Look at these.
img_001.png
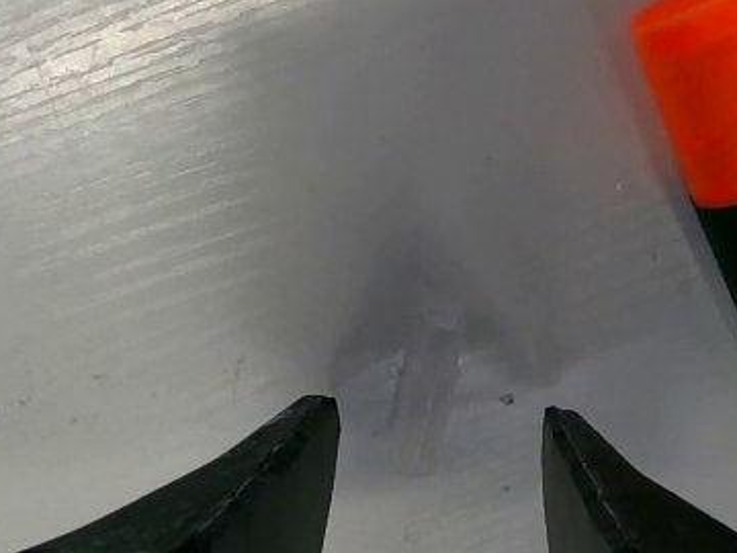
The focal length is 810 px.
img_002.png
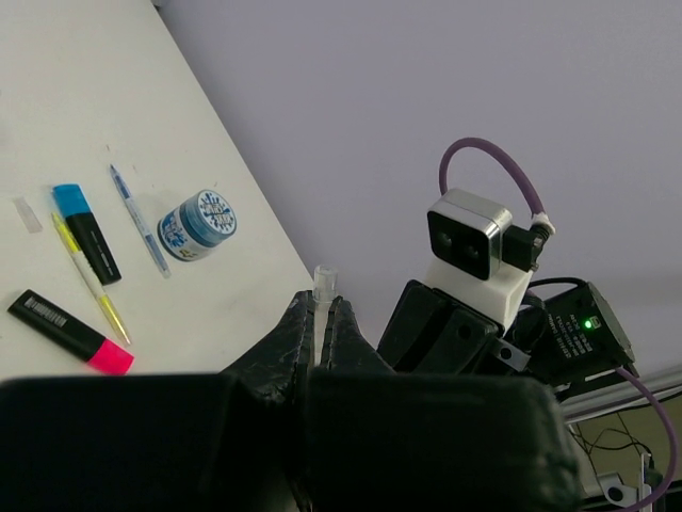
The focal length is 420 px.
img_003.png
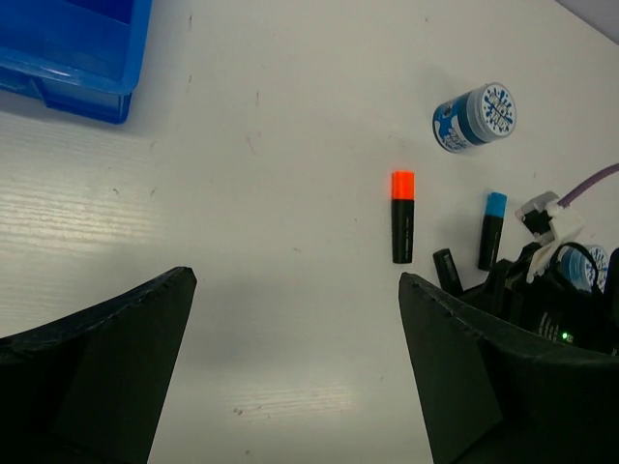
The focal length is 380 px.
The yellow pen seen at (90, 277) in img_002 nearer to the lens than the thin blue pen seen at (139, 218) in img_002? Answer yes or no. yes
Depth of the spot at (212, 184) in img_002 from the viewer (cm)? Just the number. 64.6
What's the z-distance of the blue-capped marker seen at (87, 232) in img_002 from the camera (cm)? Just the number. 40.3
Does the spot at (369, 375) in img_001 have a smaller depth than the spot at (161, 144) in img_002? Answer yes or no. yes
